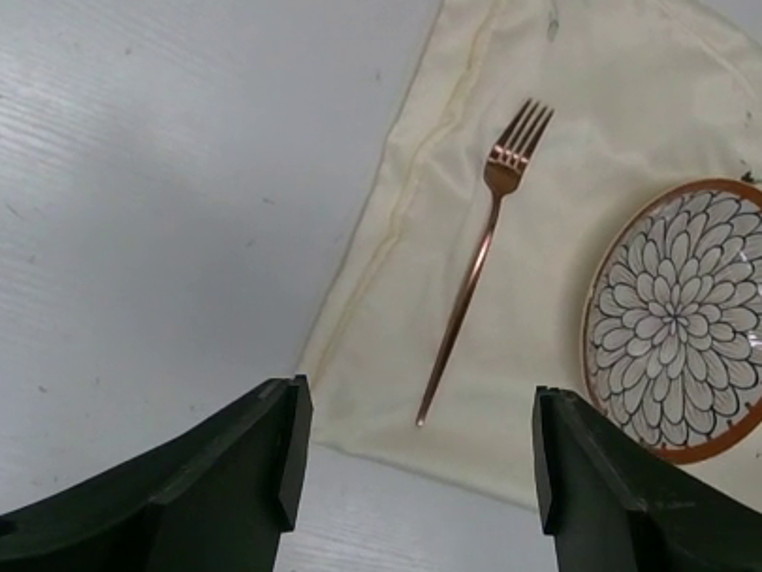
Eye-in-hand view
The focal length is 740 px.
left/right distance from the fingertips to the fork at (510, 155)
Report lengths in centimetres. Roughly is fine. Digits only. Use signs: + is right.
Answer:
+4
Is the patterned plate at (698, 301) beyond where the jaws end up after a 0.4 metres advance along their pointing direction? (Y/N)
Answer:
N
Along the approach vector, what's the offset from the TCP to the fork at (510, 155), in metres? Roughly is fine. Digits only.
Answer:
0.29
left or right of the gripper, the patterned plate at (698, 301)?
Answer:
right
